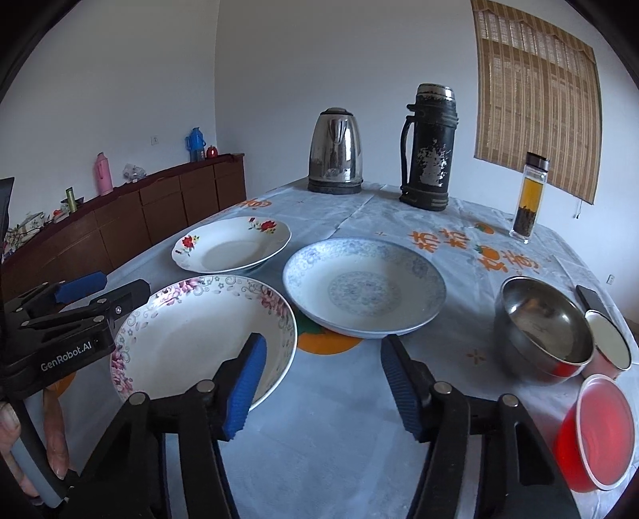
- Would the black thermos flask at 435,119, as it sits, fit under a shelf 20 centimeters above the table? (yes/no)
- no
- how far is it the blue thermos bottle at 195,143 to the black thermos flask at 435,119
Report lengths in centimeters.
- 239.8 centimeters
